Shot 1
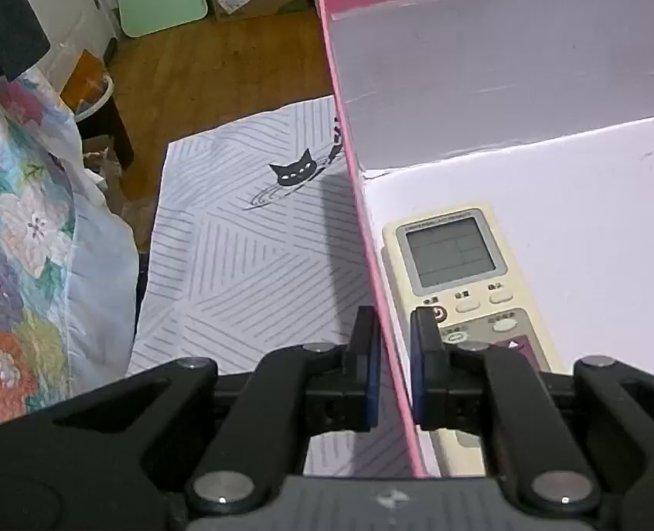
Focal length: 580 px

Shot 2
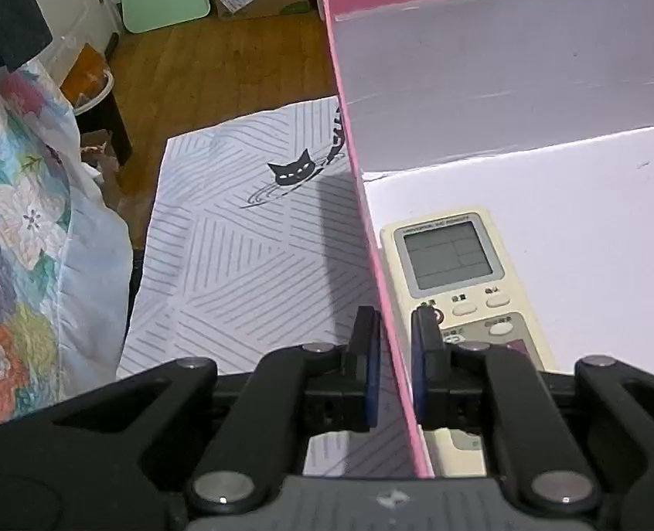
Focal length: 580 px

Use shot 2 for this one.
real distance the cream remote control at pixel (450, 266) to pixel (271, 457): 18.3 centimeters.
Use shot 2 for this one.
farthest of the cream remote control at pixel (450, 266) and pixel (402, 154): Pixel (402, 154).
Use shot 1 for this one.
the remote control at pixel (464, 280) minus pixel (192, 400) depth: 14.8 centimeters.
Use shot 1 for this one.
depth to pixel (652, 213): 25.4 centimeters.
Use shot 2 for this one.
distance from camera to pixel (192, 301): 27.5 centimeters.
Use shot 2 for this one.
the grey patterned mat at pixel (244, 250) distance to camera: 29.2 centimeters.
